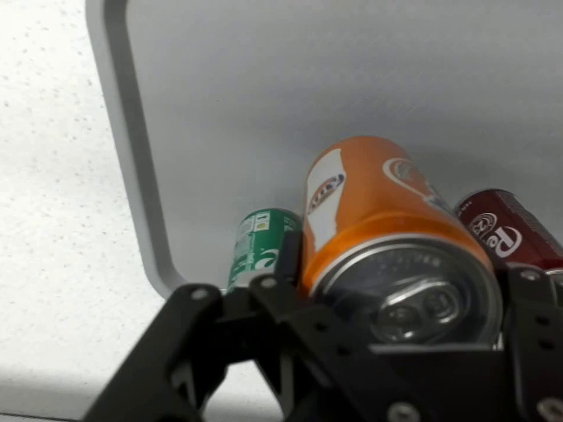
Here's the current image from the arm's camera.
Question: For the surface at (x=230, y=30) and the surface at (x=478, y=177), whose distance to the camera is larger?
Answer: The surface at (x=478, y=177)

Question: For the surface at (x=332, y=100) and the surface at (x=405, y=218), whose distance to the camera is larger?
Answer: The surface at (x=332, y=100)

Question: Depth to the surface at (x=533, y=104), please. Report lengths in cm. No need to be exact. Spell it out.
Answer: Thirty-one centimetres

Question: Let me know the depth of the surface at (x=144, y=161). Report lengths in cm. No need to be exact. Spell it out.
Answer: Thirty-three centimetres

